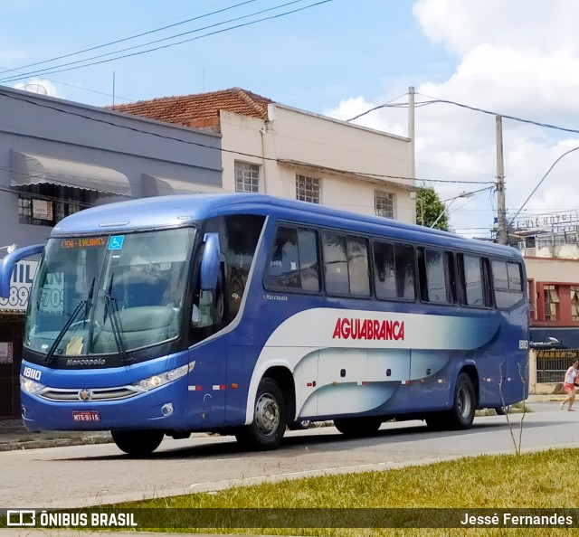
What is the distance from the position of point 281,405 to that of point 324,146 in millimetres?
21434

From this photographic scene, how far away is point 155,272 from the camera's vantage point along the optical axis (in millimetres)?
15438

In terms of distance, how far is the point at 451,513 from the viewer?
936cm

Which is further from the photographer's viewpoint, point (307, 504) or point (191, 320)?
point (191, 320)

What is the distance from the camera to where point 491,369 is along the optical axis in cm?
2344

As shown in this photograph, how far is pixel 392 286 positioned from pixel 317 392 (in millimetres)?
2974

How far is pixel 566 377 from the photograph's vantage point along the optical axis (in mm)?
35781

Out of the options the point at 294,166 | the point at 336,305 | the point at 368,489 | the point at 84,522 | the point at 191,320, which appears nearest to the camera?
the point at 84,522

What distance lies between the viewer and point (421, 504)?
32.9 ft

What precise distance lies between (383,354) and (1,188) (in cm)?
1082

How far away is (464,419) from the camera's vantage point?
22578 millimetres

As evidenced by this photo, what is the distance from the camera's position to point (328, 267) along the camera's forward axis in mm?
18156

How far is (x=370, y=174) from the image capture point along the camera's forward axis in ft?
130

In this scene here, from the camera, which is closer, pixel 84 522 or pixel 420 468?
pixel 84 522

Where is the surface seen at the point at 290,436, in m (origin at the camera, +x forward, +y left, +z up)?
(22.19, -0.03, -3.11)

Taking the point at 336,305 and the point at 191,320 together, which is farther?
the point at 336,305

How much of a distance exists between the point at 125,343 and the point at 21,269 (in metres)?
11.1

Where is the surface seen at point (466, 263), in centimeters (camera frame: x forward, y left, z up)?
(2269, -336, 9)

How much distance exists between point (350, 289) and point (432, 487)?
783 centimetres

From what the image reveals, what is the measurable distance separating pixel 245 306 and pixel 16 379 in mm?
13809

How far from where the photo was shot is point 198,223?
612 inches

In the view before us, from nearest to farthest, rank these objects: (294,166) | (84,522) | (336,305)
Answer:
(84,522), (336,305), (294,166)

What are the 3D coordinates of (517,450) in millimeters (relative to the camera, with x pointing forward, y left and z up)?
(14367, -2734, -2191)
